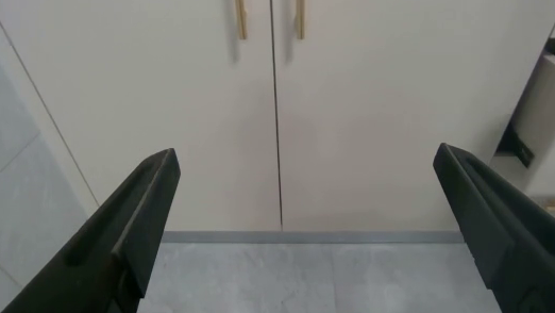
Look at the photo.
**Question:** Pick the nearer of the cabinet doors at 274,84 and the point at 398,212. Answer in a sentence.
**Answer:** Weighing the cabinet doors at 274,84 against the point at 398,212 for camera distance, the nearer is the cabinet doors at 274,84.

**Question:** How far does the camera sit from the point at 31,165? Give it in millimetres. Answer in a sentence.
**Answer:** From the lens, the point at 31,165 is about 605 millimetres away.

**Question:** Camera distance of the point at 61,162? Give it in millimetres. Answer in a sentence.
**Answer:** From the lens, the point at 61,162 is about 666 millimetres away.

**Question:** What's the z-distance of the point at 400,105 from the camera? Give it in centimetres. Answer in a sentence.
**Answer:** Along the camera's viewing axis, the point at 400,105 is 57.1 centimetres out.

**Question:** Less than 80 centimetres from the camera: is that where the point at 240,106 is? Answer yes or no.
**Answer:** yes

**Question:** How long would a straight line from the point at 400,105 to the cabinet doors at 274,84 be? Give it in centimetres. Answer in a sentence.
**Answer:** The distance of the point at 400,105 from the cabinet doors at 274,84 is about 21.2 centimetres.

